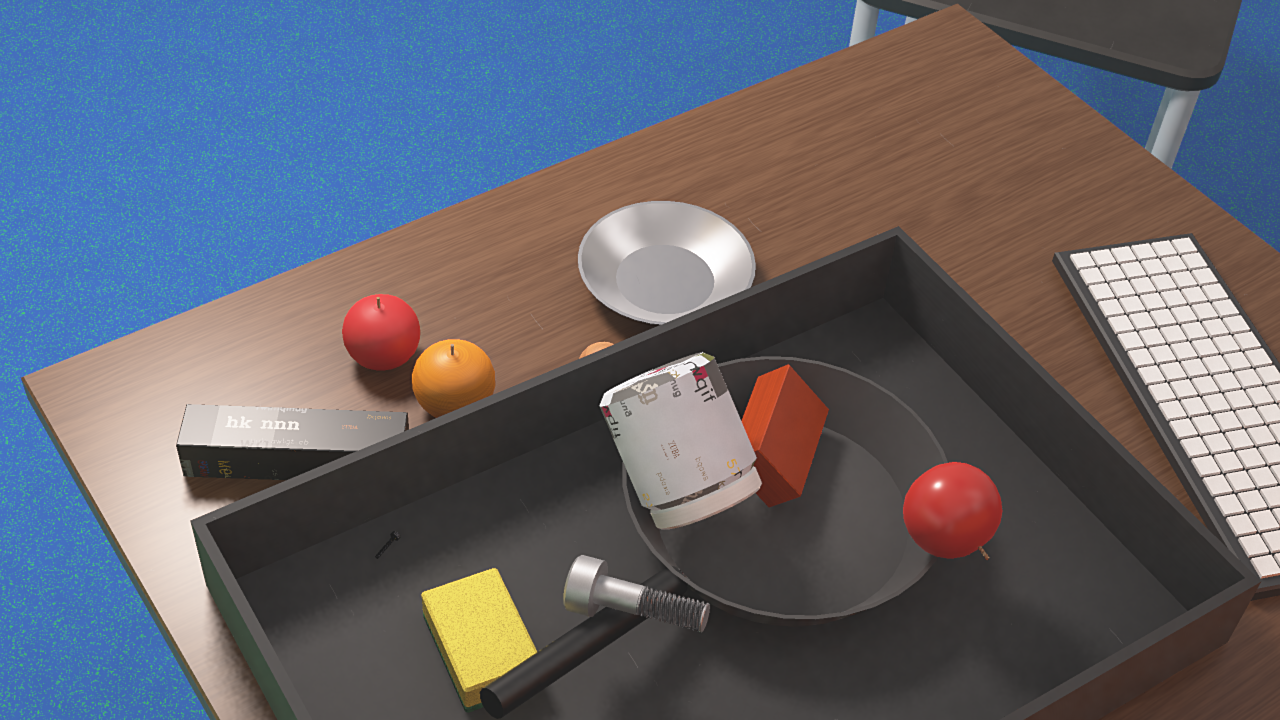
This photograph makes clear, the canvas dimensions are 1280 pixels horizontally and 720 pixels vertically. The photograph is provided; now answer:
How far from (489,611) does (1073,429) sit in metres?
0.450

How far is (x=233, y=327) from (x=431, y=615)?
1.129ft

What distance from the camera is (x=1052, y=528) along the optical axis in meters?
1.243

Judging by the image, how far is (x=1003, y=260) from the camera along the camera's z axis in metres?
1.441

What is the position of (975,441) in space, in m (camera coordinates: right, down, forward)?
(0.260, 0.063, 1.296)

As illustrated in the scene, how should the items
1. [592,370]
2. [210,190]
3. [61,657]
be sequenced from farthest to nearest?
[210,190]
[61,657]
[592,370]

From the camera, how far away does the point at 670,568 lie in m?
1.146

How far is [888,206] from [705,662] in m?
0.508

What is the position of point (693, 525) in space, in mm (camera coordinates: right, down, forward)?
(39, 121, 1223)

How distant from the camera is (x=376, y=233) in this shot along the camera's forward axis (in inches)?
90.46

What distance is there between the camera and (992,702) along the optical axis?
113.9cm

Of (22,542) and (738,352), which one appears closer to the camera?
(738,352)

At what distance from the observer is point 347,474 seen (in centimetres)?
116.6

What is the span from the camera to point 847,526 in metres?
1.230

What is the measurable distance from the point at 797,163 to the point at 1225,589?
0.570 m

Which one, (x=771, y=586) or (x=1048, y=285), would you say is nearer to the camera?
(x=771, y=586)

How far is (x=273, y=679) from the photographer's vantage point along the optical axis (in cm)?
105.1

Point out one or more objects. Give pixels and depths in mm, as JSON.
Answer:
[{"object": "block", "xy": [783, 433], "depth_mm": 1223}, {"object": "box", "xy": [275, 439], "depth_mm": 1219}]
